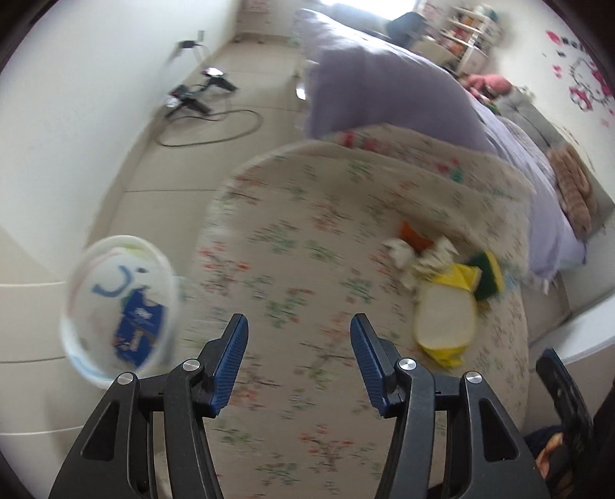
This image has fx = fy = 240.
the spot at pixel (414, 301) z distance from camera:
0.277 m
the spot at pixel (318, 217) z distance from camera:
0.300 m
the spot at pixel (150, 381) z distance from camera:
0.066 m
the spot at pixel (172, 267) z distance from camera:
0.559 m
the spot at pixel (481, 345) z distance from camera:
0.272 m
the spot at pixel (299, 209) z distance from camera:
0.298 m
